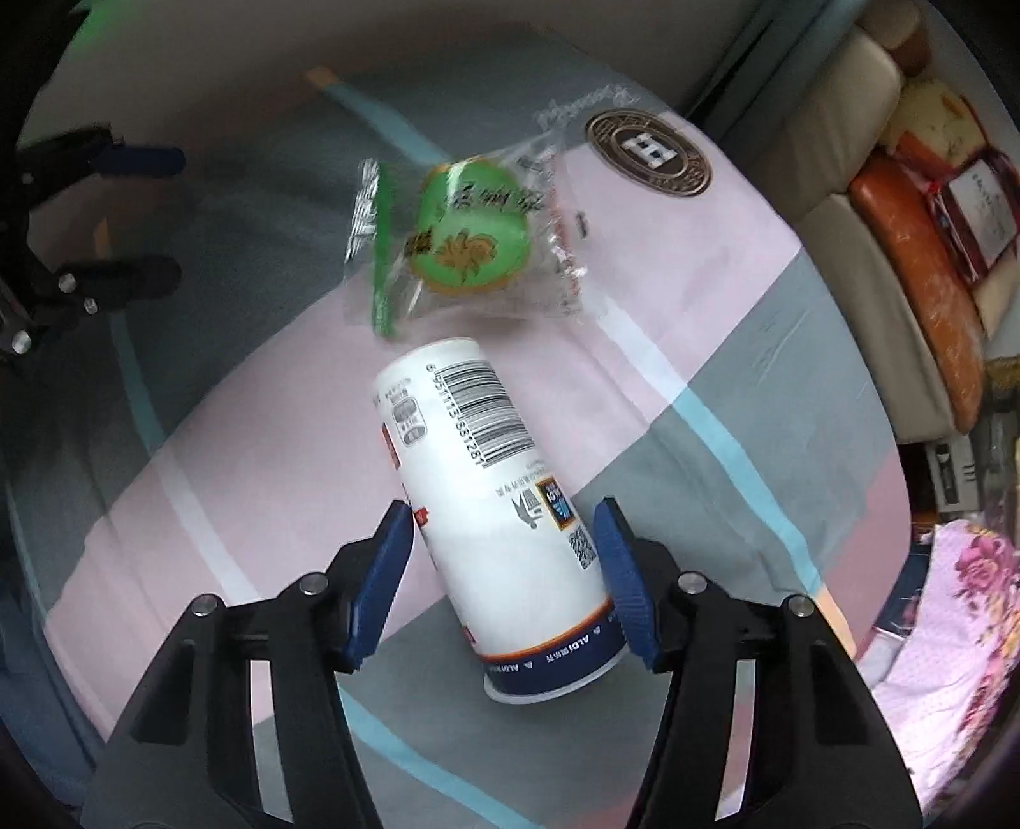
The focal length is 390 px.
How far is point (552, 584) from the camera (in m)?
0.097
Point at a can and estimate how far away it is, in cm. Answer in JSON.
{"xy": [508, 542], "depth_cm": 10.0}
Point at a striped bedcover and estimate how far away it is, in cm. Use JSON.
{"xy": [196, 441], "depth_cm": 13.7}
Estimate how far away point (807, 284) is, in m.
0.181
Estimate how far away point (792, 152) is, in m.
0.509
